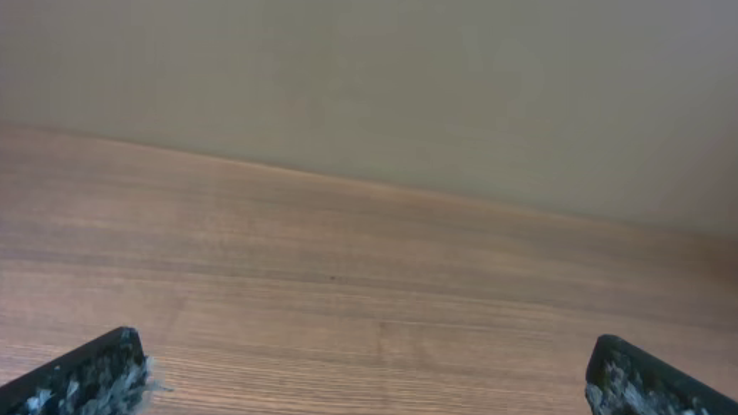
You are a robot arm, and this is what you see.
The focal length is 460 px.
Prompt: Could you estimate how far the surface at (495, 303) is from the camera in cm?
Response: Roughly 46.4 centimeters.

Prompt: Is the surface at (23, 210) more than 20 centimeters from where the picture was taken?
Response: Yes.

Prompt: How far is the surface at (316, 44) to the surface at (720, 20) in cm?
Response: Roughly 52.4 centimeters.

